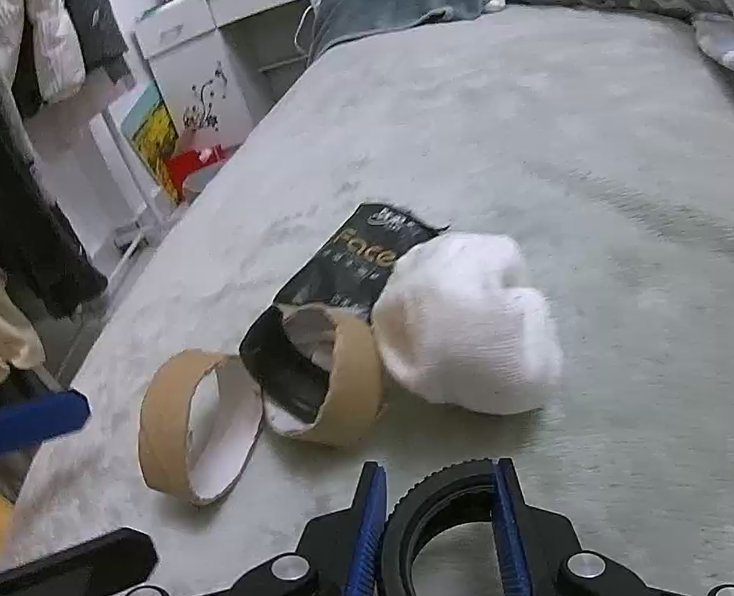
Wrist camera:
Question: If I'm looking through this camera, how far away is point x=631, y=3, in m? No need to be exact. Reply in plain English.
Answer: Looking through the camera, point x=631, y=3 is about 0.67 m away.

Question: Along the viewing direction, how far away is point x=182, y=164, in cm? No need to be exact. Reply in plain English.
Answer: Point x=182, y=164 sits 160 cm from the camera.

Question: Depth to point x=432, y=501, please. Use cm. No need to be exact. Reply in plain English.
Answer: The estimated depth of point x=432, y=501 from the camera is 10 cm.

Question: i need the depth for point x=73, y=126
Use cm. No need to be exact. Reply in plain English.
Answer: Point x=73, y=126 appears at a camera distance of 107 cm.

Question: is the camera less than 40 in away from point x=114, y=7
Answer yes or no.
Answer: No

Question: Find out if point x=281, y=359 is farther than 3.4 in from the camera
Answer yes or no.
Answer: Yes

